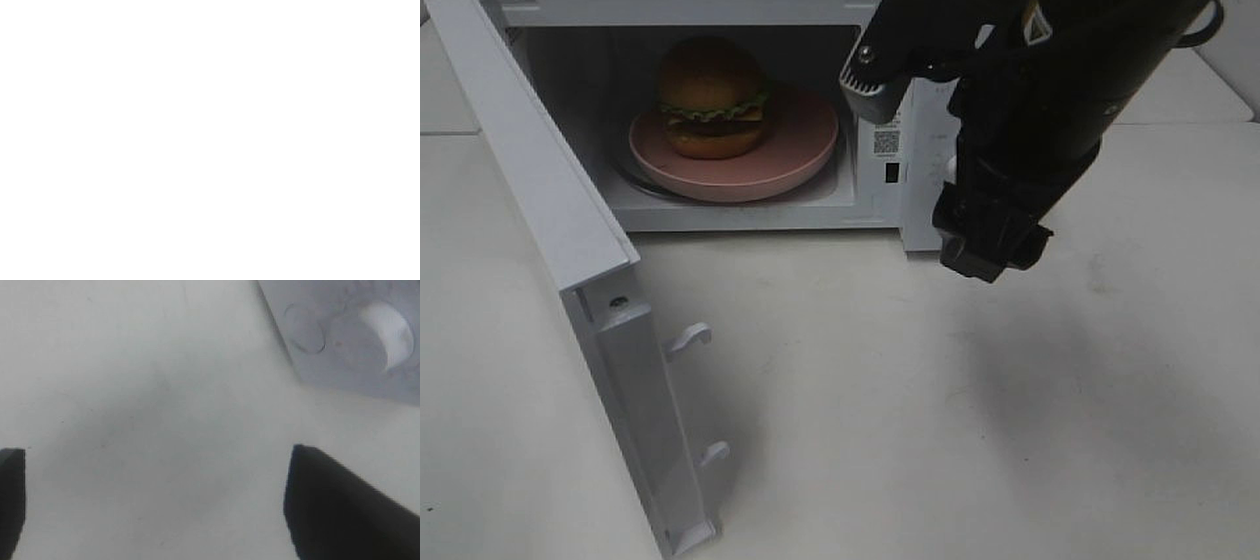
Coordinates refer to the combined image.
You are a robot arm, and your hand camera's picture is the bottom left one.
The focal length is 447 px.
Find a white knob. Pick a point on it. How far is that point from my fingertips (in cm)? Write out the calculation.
Where the fingertips would meet: pixel (157, 479), depth ≈ 12.0 cm
White knob: pixel (386, 336), depth ≈ 21.5 cm
Ahead = object depth - fingertip depth = 21.5 - 12.0 = 9.5 cm
Right of the fingertips ≈ 10.9 cm
Down from the fingertips ≈ -4.4 cm
Straight-line distance = sqrt(ahead^2 + right^2 + down^2) = sqrt(9.5^2 + 10.9^2 + (-4.4)^2) = 15.1 cm
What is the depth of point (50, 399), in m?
0.290
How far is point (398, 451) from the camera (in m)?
0.387
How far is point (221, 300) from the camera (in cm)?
32.3
